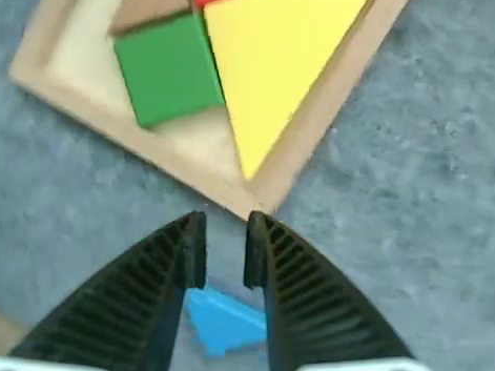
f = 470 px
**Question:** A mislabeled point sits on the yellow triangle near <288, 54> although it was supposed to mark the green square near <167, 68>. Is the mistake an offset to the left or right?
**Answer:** Right.

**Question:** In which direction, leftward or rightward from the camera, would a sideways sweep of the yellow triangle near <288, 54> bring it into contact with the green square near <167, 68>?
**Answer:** Leftward.

